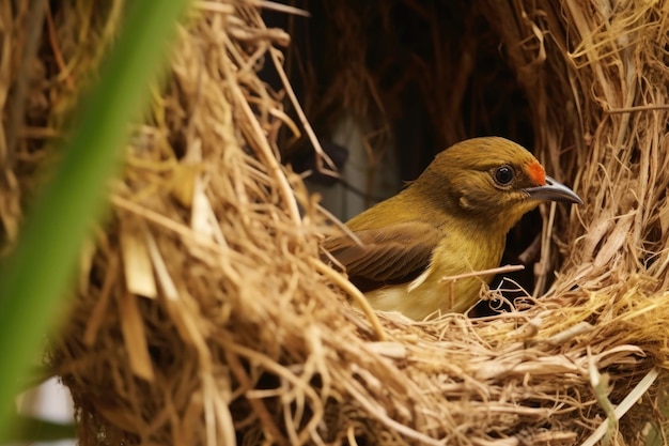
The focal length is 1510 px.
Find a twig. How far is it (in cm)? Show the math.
Pixel: (483, 273)
Edge pixels: (439, 279), (524, 266)
Size in the image = sqrt((524 - 439)**2 + (279 - 266)**2) = 86 px
Physical size ~ 2.3 cm
Distance from the camera = focal length * physical size / size in the image = 1510 * 2.3 / 86 = 40.4 cm
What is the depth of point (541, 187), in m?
0.461
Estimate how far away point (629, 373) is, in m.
0.400
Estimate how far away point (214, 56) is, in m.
0.338
